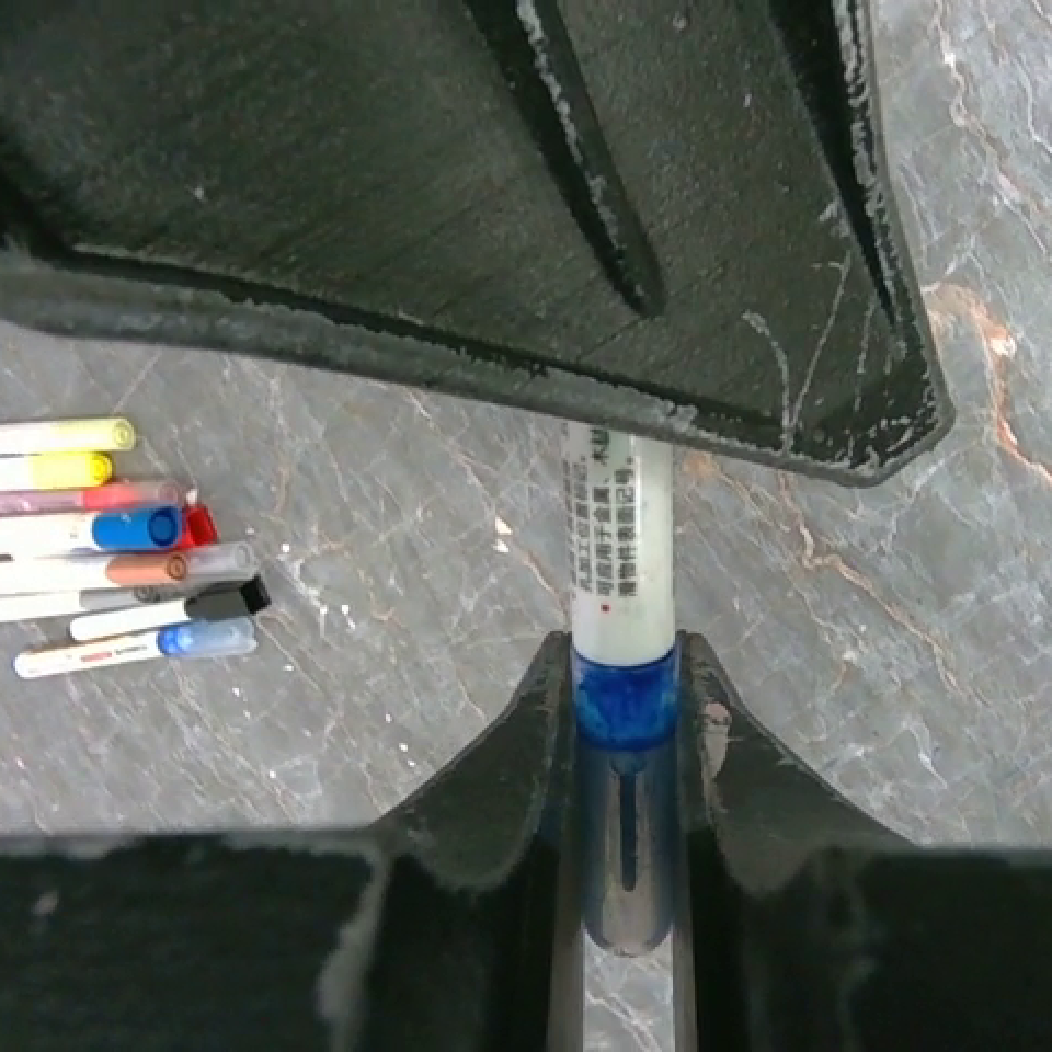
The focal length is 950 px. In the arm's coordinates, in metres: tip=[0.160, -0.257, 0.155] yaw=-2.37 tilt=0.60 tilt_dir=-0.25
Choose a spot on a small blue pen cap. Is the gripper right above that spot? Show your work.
Small blue pen cap: at (128, 531)
Going straight down, the gripper lands at: (801, 417)
Offset right in the image ≈ -0.232 m
Offset up in the image ≈ -0.052 m
Image right, in the arm's axes = (cos(yaw), sin(yaw)) = (cos(-2.37), sin(-2.37)) = (-0.717, -0.697)
Image up, in the arm's axes = (-sin(yaw), cos(yaw)) = (0.697, -0.717)
Move = offset right × image right + offset up × image up = -0.232 × (-0.717, -0.697) + (-0.052) × (0.697, -0.717) = (0.130, 0.199) m
New position = tip + move = (0.160, -0.257) + (0.130, 0.199) = (0.290, -0.058) m
Length of the move = √(0.130² + 0.199²) = 0.238 m
Lined up (within 0.02 m)? 0.238 ≥ 0.02, so no
